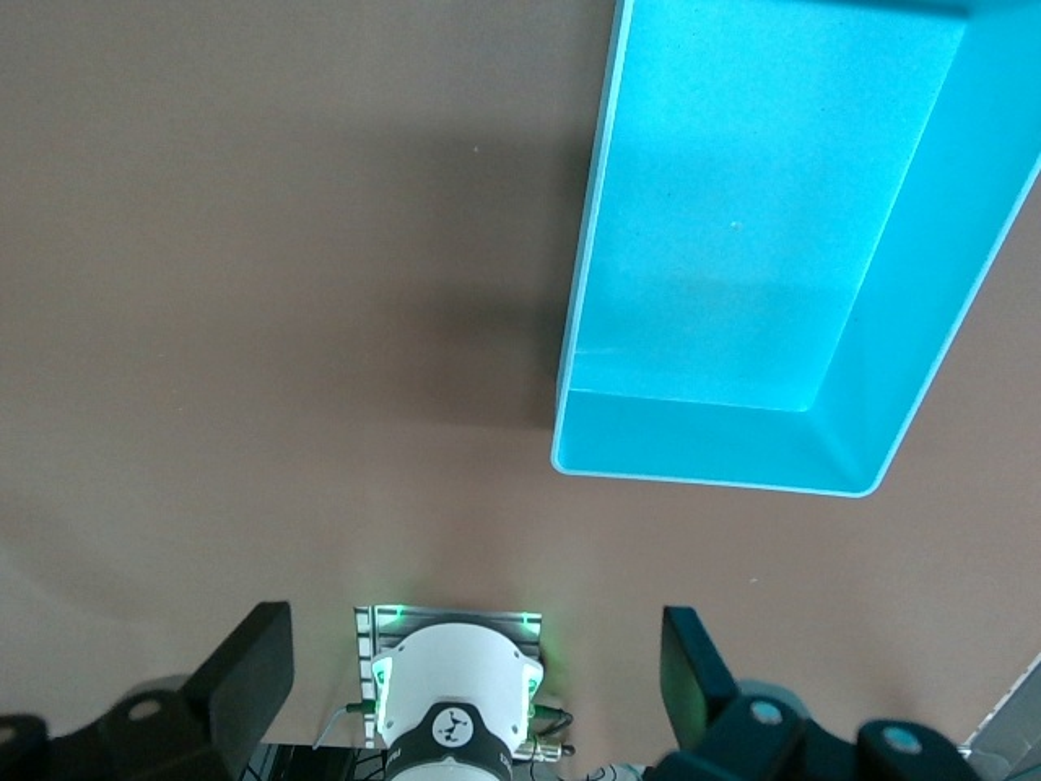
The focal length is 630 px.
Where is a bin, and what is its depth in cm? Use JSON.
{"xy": [716, 448], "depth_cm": 48.1}
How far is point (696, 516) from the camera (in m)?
0.599
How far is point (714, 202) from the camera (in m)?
0.445
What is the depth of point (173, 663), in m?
0.706
